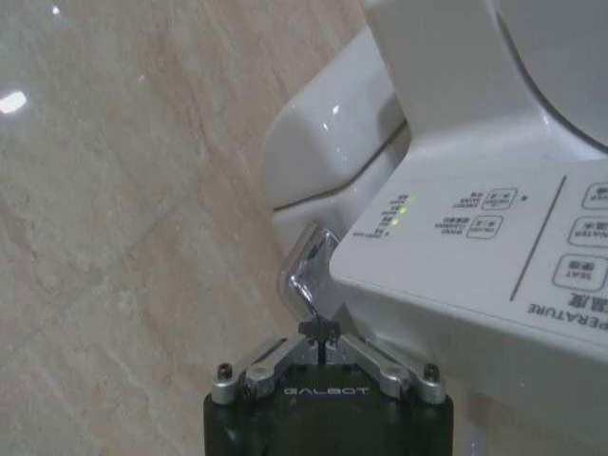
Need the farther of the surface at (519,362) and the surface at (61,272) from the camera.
the surface at (61,272)
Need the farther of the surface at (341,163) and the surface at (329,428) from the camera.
the surface at (341,163)
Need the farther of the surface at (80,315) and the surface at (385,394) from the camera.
the surface at (80,315)
